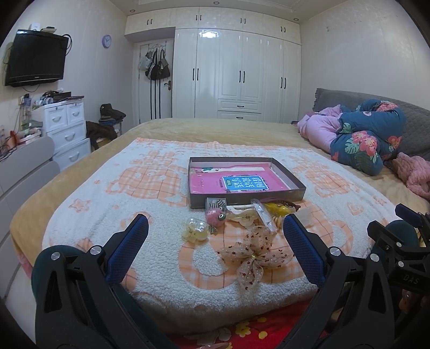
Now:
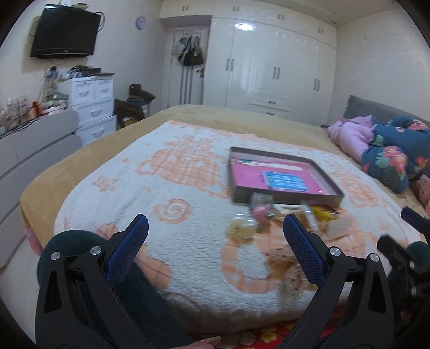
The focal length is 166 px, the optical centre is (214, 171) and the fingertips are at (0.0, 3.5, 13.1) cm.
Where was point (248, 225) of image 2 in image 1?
[199, 228]
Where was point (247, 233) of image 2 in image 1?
[200, 235]
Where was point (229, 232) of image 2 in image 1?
[185, 236]
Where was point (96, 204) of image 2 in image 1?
[73, 223]
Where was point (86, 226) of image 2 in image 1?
[67, 243]
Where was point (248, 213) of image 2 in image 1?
[204, 217]
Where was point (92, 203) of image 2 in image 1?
[70, 223]
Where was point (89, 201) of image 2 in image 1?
[67, 222]
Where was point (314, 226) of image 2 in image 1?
[267, 222]
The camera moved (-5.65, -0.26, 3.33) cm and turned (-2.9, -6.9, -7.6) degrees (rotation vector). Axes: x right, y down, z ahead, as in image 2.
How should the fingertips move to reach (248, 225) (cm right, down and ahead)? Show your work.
In image 1: (199, 228)
Lens distortion: too large to triangulate
Estimated depth ≈ 24.4 cm
Right of the camera ≈ 5.2 cm
Down from the camera ≈ 8.5 cm
Offset = (right, down, depth) - fingertips = (5.2, 8.5, 24.4) - (0.0, 3.5, 13.1) = (5.2, 5.0, 11.3) cm
Between the fingers? no
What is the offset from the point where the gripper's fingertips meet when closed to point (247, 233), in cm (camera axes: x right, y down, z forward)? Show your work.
In image 1: (200, 235)
Lens distortion: too large to triangulate
Estimated depth ≈ 24.3 cm
Right of the camera ≈ 5.1 cm
Down from the camera ≈ 9.8 cm
Offset = (right, down, depth) - fingertips = (5.1, 9.8, 24.3) - (0.0, 3.5, 13.1) = (5.1, 6.3, 11.2) cm
Between the fingers? no
